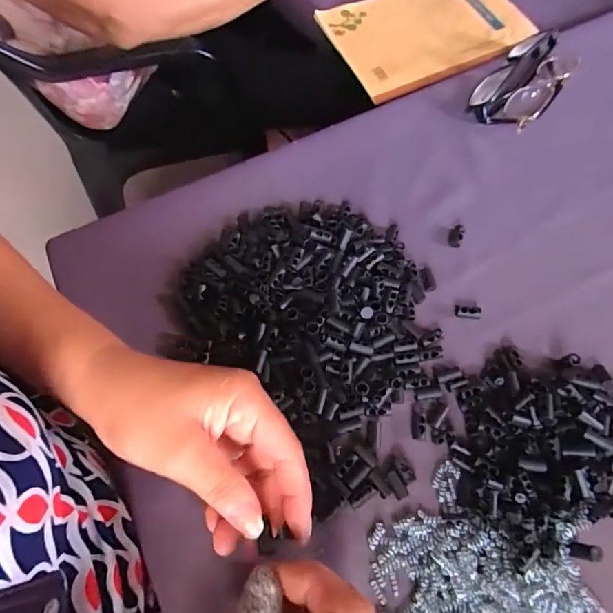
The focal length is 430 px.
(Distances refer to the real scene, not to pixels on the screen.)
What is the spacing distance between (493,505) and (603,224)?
0.26 metres

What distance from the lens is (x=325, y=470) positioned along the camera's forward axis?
0.939 feet

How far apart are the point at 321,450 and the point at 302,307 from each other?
10.4cm

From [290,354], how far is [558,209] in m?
0.27

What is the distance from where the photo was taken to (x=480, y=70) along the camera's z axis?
17.54 inches

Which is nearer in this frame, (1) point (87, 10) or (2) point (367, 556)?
(2) point (367, 556)

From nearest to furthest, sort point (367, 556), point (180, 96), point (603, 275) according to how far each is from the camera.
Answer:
point (367, 556), point (603, 275), point (180, 96)

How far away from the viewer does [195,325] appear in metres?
0.32

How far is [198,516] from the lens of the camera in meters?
0.27

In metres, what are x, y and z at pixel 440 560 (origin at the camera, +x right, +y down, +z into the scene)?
(0.082, 0.156, 0.266)

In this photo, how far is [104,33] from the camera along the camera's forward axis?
45.1 centimetres

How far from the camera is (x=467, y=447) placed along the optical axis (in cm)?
29.6

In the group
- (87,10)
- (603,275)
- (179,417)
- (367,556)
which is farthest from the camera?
(87,10)

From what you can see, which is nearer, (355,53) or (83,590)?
(83,590)

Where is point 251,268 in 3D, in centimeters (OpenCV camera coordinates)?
(-4.3, -2.9, 33.9)

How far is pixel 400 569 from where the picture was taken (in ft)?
0.88

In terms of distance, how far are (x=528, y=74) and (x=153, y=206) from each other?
1.251ft

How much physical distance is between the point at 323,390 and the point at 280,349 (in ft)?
0.14

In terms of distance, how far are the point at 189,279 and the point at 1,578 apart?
21.4 centimetres

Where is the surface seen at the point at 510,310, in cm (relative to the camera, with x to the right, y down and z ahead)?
(16.1, 0.3, 34.3)

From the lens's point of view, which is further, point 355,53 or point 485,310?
point 355,53

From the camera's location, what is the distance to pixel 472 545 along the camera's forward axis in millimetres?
268

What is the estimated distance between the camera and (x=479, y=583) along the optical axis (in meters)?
0.26
